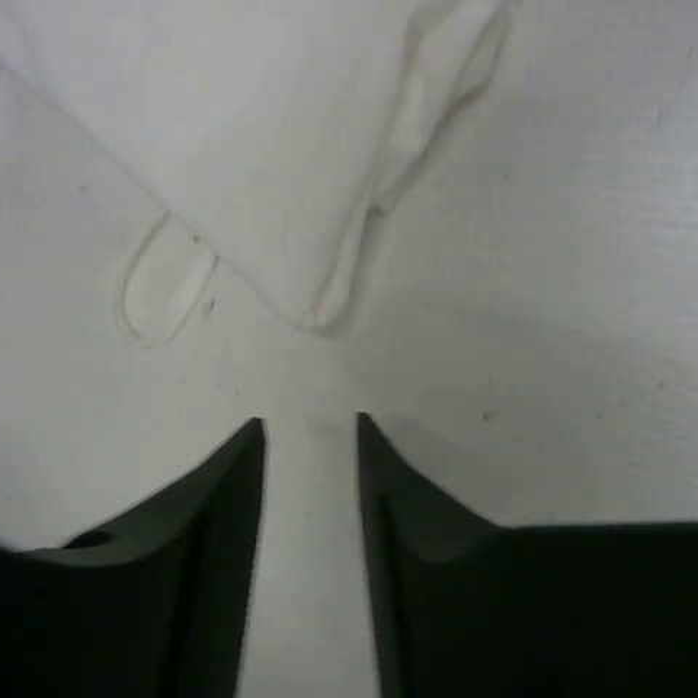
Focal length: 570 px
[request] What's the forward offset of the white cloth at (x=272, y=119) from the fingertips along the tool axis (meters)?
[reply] 0.100 meters ahead.
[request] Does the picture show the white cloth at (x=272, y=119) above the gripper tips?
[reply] Yes.
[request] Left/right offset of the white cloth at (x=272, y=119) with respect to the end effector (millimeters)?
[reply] Approximately 13 millimeters to the left.
